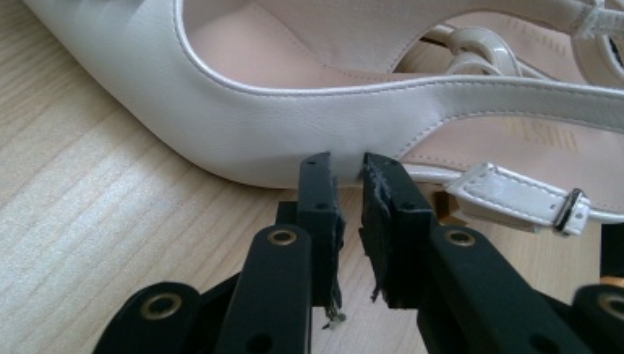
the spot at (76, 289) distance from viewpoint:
3.6 inches
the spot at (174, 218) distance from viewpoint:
4.3 inches
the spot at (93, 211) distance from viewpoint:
3.9 inches
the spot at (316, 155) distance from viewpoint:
3.4 inches
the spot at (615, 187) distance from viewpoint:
4.2 inches
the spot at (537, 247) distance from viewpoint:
7.7 inches
